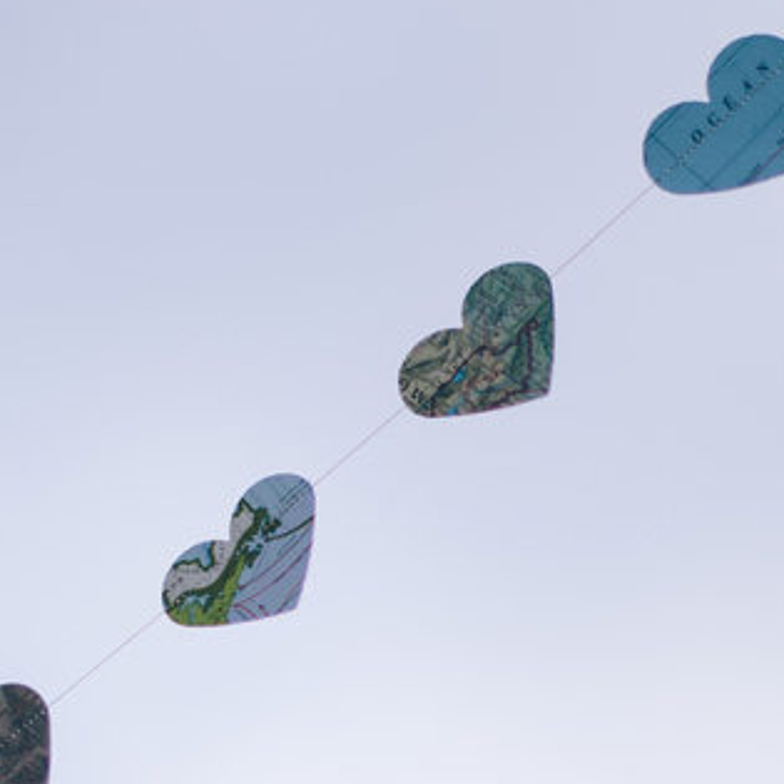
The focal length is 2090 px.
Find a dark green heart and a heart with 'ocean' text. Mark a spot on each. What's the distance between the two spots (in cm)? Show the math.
Dark green heart: at (486, 347), depth: about 55.1 cm
Heart with 'ocean' text: at (735, 123), depth: about 51.5 cm
Gap across the image: about 7.7 cm
Depth gap = 55.1 - 51.5 = 3.6 cm
Total distance = sqrt(gap across the image^2 + depth gap^2) = sqrt(7.7^2 + 3.6^2) = 8.5 cm
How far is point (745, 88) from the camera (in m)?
0.517
